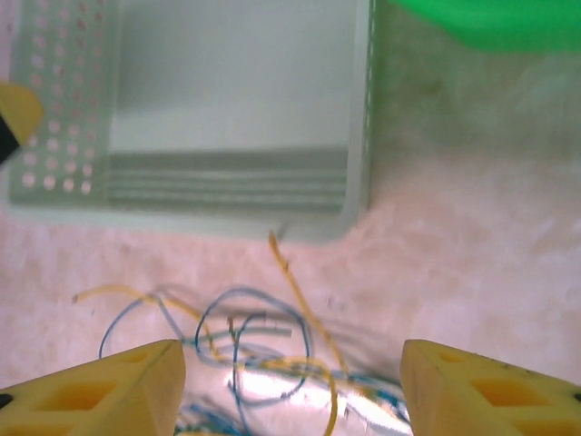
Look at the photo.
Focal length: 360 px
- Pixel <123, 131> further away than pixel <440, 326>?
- yes
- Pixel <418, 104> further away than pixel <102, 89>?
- no
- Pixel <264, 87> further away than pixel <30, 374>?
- no
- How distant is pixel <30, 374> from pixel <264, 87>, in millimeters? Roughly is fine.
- 359 mm
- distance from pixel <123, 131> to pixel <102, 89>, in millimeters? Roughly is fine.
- 40 mm
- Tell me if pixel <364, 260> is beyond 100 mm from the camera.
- yes
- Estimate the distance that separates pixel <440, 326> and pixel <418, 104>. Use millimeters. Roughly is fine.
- 140 mm
